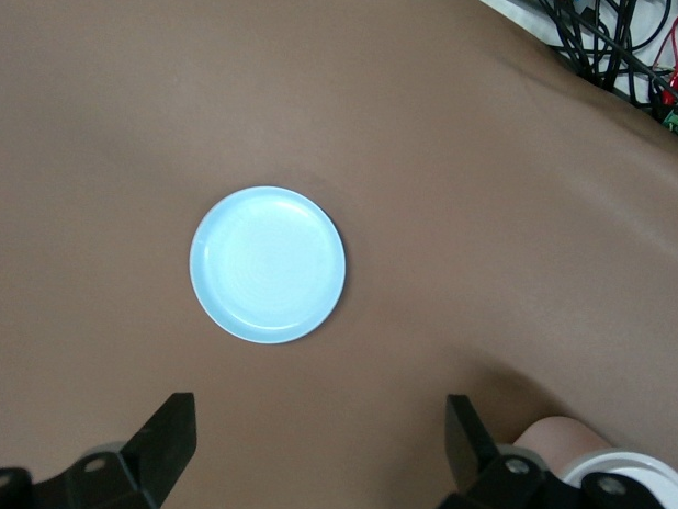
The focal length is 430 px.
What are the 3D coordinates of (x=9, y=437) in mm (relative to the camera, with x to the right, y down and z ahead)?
(-429, 238, 557)

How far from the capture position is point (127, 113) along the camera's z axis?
0.524m

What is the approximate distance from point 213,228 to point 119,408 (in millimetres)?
265

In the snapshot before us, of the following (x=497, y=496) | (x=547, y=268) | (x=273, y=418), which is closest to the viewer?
(x=497, y=496)

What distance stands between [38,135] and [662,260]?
2.518 ft

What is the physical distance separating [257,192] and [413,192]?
0.603 feet

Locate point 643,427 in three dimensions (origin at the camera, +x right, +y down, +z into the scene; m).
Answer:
(0.363, 0.206, 0.494)

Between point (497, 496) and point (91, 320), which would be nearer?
point (497, 496)

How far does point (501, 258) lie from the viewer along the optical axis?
498mm

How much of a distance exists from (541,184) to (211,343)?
442 millimetres

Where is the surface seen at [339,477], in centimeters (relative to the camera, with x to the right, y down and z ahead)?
(0.1, 27.9, 52.7)

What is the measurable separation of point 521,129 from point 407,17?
0.187 meters

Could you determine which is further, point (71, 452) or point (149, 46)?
point (71, 452)

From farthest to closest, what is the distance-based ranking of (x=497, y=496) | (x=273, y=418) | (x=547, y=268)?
(x=273, y=418) > (x=547, y=268) > (x=497, y=496)

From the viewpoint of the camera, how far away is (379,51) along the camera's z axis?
1.629ft

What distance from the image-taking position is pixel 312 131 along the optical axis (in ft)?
1.667

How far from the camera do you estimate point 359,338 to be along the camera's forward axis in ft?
1.695

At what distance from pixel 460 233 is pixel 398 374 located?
0.610 ft

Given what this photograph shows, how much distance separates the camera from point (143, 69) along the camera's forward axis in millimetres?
520

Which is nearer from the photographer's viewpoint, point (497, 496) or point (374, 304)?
point (497, 496)

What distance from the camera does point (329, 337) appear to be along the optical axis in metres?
0.519

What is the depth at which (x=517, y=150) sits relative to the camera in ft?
1.608

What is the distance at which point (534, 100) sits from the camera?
0.485 metres
